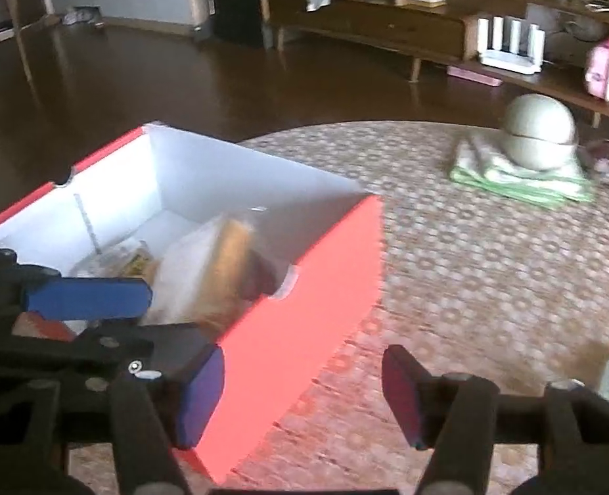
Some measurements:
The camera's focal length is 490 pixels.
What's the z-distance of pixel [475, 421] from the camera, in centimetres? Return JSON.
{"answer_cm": 7.7}
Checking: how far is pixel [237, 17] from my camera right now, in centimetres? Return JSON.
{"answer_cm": 254.9}
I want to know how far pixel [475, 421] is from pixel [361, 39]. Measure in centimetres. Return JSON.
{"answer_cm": 219.8}
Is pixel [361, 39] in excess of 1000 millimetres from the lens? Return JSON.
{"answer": true}
